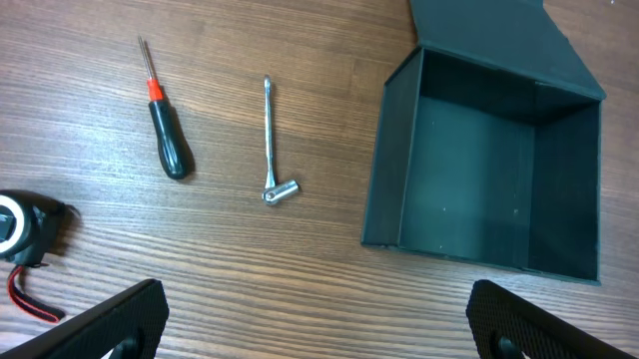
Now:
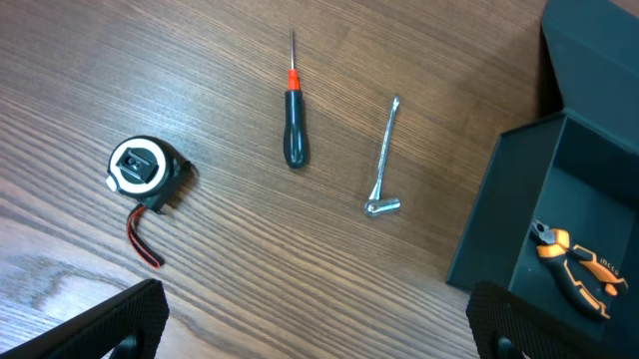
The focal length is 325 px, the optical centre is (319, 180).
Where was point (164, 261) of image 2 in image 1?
[64, 313]
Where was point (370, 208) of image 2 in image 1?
[268, 197]
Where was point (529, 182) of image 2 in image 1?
[407, 127]
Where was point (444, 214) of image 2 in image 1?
[350, 182]
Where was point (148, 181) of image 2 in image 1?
[8, 238]
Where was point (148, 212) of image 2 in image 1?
[31, 269]
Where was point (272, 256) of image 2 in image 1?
[180, 274]
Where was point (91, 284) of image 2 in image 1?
out of view
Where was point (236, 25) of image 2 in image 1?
[80, 50]
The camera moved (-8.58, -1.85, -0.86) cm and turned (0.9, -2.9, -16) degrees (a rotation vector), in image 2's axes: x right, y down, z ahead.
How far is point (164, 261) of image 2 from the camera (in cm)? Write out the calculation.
Match in image 1: (64, 313)
Lens distortion: small
Corrected for the turn = (64, 313) rotated by (-0.9, 2.9, 16) degrees = (62, 243)
Disparity in x = 62 − 164 = -102 px
Pixels from centre = 62 − 319 = -257 px
Depth = (focal length × move right − pixels from centre × move ahead) / disparity = (325 × (-8.58) − (-257) × (-0.86)) / (-102) = (-2788.5 − 221.02) / (-102) = -3009.52 / (-102) = 29.5 cm
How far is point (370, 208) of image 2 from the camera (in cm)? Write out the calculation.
Match in image 1: (268, 197)
Lens distortion: small
Corrected for the turn = (268, 197) rotated by (-0.9, 2.9, 16) degrees = (281, 190)
Disparity in x = 281 − 370 = -89 px
Pixels from centre = 281 − 319 = -38 px
Depth = (focal length × move right − pixels from centre × move ahead) / disparity = (325 × (-8.58) − (-38) × (-0.86)) / (-89) = (-2788.5 − 32.68) / (-89) = -2821.18 / (-89) = 31.7 cm
